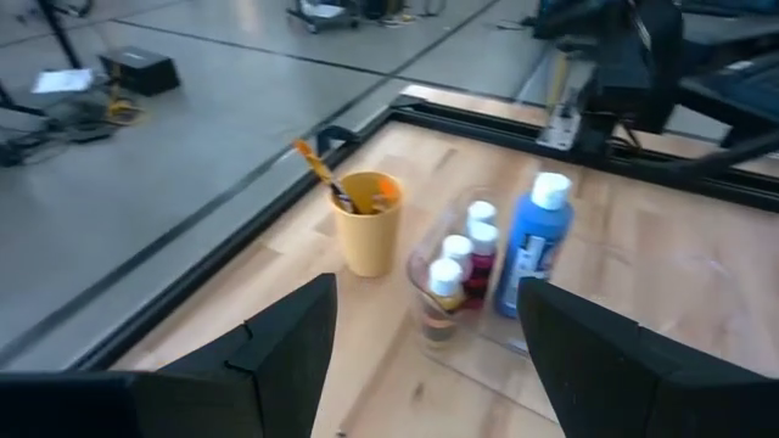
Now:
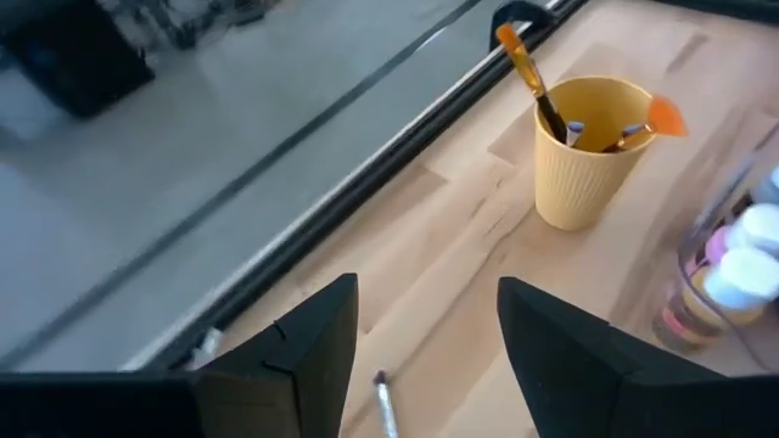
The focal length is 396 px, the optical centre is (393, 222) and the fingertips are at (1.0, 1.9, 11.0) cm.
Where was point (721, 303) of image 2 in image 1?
[438, 294]
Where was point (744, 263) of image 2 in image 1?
[443, 267]
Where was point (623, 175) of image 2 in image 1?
[393, 232]
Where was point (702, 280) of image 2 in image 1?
[429, 284]
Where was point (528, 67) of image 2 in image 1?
[322, 166]
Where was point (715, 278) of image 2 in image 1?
[432, 279]
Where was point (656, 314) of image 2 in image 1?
[423, 321]
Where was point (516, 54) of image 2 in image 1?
[312, 158]
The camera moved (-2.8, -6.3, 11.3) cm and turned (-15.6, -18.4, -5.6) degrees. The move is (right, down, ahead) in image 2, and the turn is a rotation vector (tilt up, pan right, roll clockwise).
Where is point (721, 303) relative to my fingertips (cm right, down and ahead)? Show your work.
Match in image 1: (438, 294)
Lens distortion: small
Without the rotation = (438, 294) rotated by (15.6, 18.4, 5.6) degrees = (573, 197)
Parallax in x = 573 − 721 = -148 px
Pixels from centre = 573 − 393 = 180 px
Depth = (focal length × move right − pixels from centre × move ahead) ÷ parallax = (396 × (-2.8) − 180 × 11.3) ÷ (-148) = (-1108.8 − 2034) ÷ (-148) = -3142.8 ÷ (-148) = 21.2 cm
Right of the camera ≈ 17.9 cm
Down from the camera ≈ 4.4 cm
Offset = (right, down, depth) − fingertips = (17.9, 4.4, 21.2) − (1.0, 1.9, 11.0) = (16.9, 2.5, 10.2) cm
Between the fingers? no
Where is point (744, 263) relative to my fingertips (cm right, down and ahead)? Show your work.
Match in image 1: (443, 267)
Lens distortion: small
Without the rotation = (443, 267) rotated by (15.6, 18.4, 5.6) degrees = (584, 169)
Parallax in x = 584 − 744 = -160 px
Pixels from centre = 584 − 393 = 191 px
Depth = (focal length × move right − pixels from centre × move ahead) ÷ parallax = (396 × (-2.8) − 191 × 11.3) ÷ (-160) = (-1108.8 − 2158.3) ÷ (-160) = -3267.1 ÷ (-160) = 20.4 cm
Right of the camera ≈ 18.4 cm
Down from the camera ≈ 2.1 cm
Offset = (right, down, depth) − fingertips = (18.4, 2.1, 20.4) − (1.0, 1.9, 11.0) = (17.4, 0.2, 9.4) cm
Between the fingers? no
